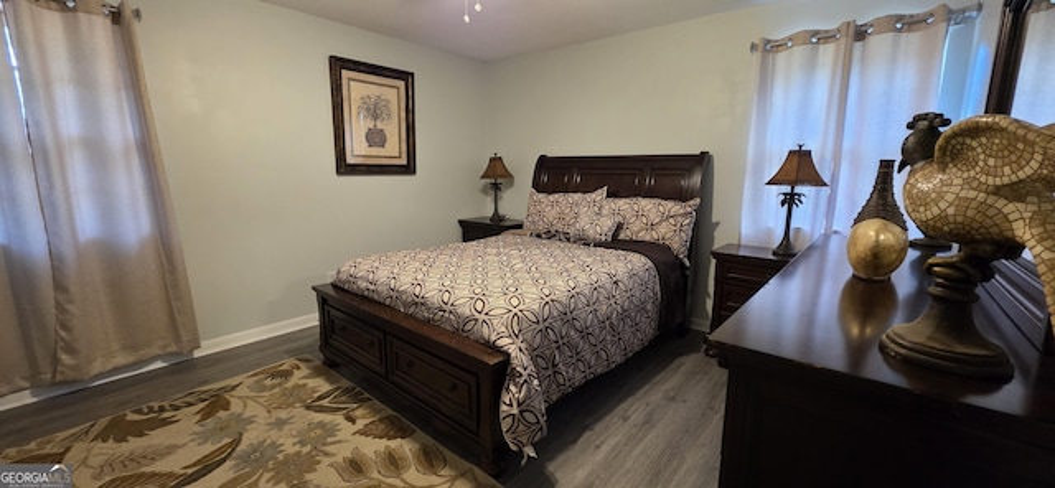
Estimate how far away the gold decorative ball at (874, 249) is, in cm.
117.5
